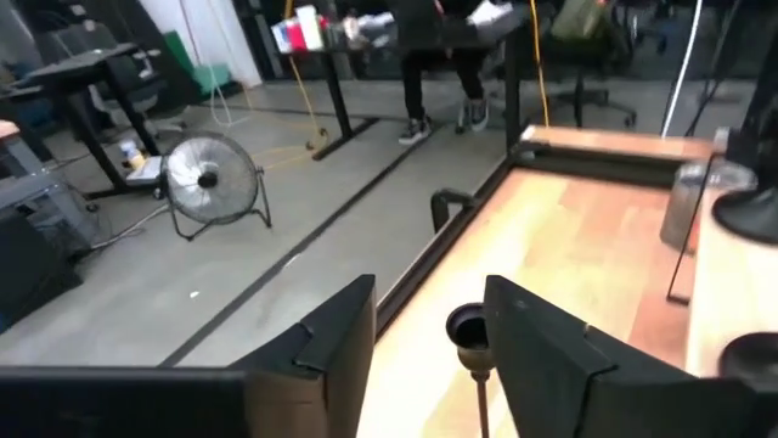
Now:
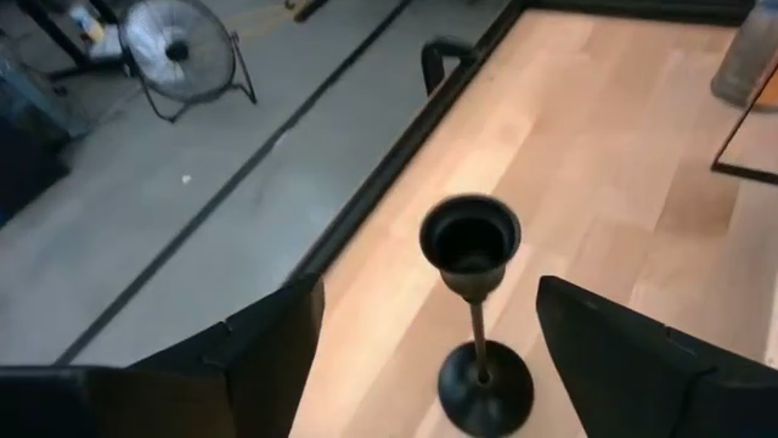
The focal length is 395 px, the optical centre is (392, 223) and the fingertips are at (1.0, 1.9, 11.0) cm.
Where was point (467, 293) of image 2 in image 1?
[476, 368]
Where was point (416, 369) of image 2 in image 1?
out of view
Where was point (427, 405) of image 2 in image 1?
out of view
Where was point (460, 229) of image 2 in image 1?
[472, 326]
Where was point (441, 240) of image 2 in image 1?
[459, 332]
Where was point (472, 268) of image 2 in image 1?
[480, 352]
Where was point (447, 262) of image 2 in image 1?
[462, 343]
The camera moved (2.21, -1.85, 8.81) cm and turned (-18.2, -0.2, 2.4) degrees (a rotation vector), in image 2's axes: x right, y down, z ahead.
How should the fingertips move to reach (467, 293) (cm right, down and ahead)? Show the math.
Same point in image 1: (476, 368)
Lens distortion: small
Corrected for the turn = (476, 368) rotated by (18.2, 0.2, -2.4) degrees = (476, 233)
Disparity in y = 233 - 293 = -60 px
Pixels from centre = 233 - 223 = 10 px
Depth = (focal length * move down - pixels from centre * move ahead) / disparity = (395 * (-1.85) - 10 * 8.81) / (-60) = (-730.75 - 88.1) / (-60) = -818.85 / (-60) = 13.6 cm
Right of the camera = (x - centre x) * depth / focal length = (467 - 392) * 13.6 / 395 = 2.6 cm
Down from the camera = (y - centre y) * depth / focal length = (293 - 223) * 13.6 / 395 = 2.4 cm
Offset = (right, down, depth) - fingertips = (2.6, 2.4, 13.6) - (1.0, 1.9, 11.0) = (1.6, 0.5, 2.6) cm
Would closing now pinch that exact spot? no
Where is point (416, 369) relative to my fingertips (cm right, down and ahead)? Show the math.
Same point in image 1: out of view, so can't triangulate
Depth ~ 31.2 cm
Right of the camera = (x - centre x) * depth / focal length = (416 - 392) * 31.2 / 395 = 1.9 cm
Down from the camera = (y - centre y) * depth / focal length = (369 - 223) * 31.2 / 395 = 11.5 cm
Offset = (right, down, depth) - fingertips = (1.9, 11.5, 31.2) - (1.0, 1.9, 11.0) = (0.9, 9.6, 20.2) cm
Would closing now pinch that exact spot? no
